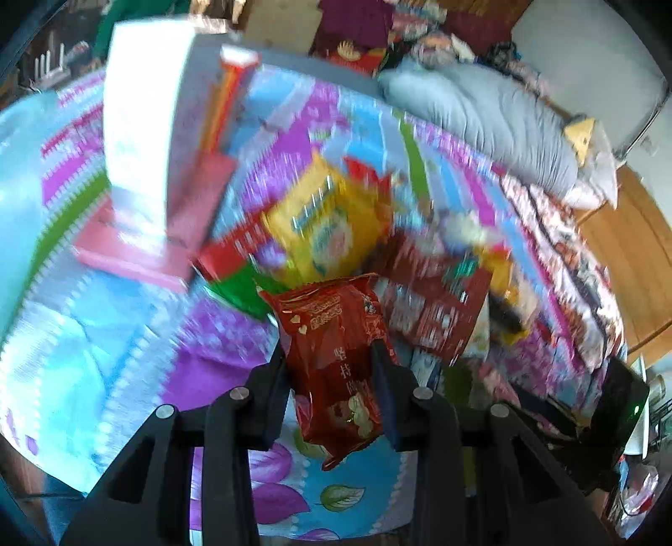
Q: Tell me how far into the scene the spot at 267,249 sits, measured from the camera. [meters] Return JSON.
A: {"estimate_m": 0.221}
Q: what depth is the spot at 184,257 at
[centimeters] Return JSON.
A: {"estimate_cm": 18.1}
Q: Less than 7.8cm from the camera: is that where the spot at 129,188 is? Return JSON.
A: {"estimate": false}
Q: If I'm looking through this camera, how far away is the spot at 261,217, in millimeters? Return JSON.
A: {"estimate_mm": 236}
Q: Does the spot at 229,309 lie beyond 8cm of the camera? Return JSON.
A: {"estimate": true}
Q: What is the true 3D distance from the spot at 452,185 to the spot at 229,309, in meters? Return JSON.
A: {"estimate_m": 0.531}
